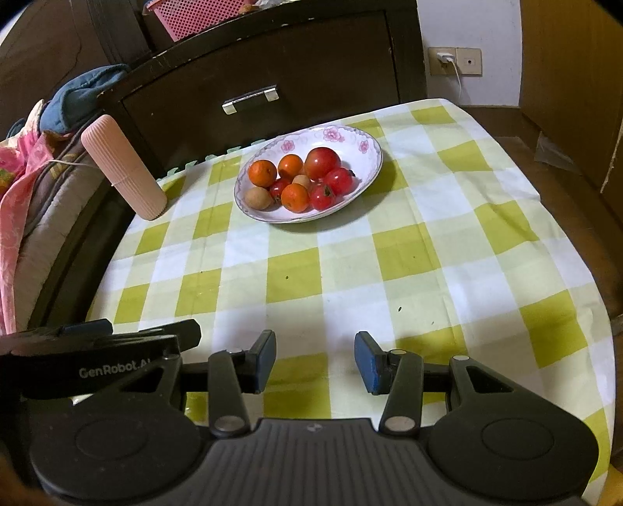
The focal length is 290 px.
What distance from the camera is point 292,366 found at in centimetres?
23.4

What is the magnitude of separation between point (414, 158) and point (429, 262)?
0.158m

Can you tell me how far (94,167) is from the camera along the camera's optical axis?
0.379m

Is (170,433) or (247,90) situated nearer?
(170,433)

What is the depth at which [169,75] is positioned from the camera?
34.4 centimetres

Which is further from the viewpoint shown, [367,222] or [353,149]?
[353,149]

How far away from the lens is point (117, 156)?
314mm

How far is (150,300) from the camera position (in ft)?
1.044

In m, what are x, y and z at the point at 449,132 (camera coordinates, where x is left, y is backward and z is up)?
(-0.183, -0.330, 0.186)

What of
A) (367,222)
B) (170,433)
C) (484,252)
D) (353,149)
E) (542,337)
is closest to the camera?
(170,433)

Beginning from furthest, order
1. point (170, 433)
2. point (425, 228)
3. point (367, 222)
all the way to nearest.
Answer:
1. point (367, 222)
2. point (425, 228)
3. point (170, 433)

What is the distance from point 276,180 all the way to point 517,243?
0.271 meters

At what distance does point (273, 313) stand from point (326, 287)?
54 millimetres

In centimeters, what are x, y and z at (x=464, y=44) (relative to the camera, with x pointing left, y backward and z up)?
(-43.2, -55.6, 64.7)

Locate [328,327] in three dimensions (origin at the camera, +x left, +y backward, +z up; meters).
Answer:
(-0.013, -0.246, -0.049)

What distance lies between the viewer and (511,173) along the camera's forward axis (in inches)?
10.71

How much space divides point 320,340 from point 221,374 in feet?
0.554

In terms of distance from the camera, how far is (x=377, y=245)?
280 millimetres

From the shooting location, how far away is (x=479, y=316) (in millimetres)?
209

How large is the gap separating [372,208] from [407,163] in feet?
0.281

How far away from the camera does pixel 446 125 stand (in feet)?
1.121

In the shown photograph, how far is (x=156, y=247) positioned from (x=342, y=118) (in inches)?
13.79

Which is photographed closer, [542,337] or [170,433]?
[170,433]
